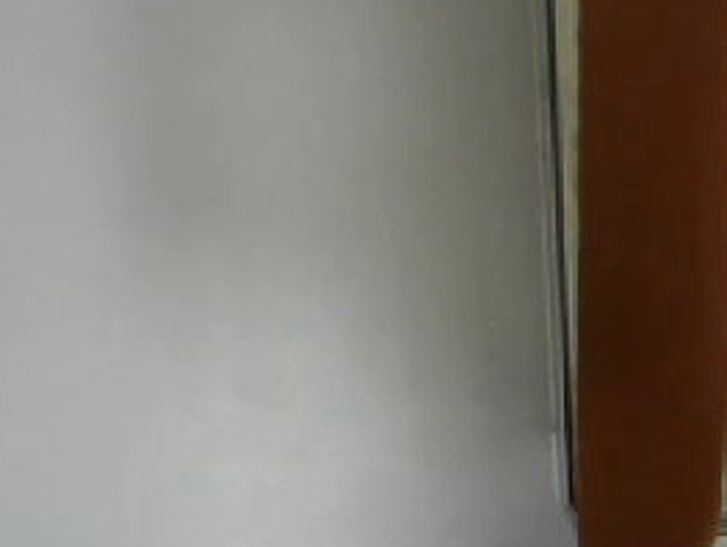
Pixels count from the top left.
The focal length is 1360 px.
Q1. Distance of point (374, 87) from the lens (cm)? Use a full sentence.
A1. The scene depth at point (374, 87) is 29.5 cm.

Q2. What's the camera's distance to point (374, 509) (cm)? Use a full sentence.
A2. Point (374, 509) has a depth from the camera of 30.8 cm.

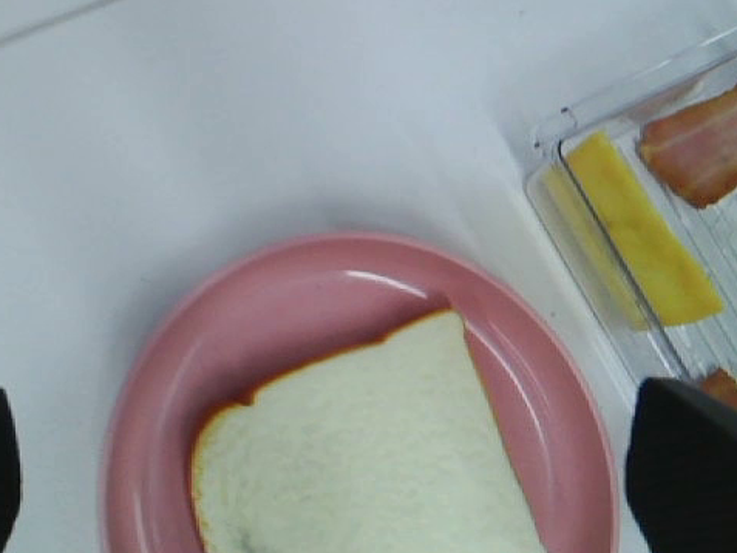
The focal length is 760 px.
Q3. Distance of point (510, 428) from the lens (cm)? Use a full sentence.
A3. The scene depth at point (510, 428) is 35.1 cm.

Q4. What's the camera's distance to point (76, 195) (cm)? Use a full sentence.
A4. Point (76, 195) has a depth from the camera of 34.3 cm.

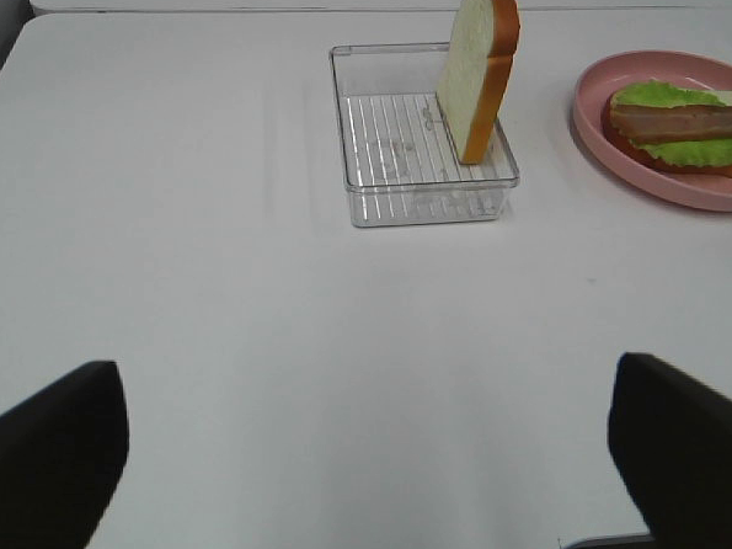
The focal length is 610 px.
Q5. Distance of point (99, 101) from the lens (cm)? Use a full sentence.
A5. The scene depth at point (99, 101) is 56.6 cm.

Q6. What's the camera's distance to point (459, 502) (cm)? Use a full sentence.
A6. Point (459, 502) has a depth from the camera of 35.1 cm.

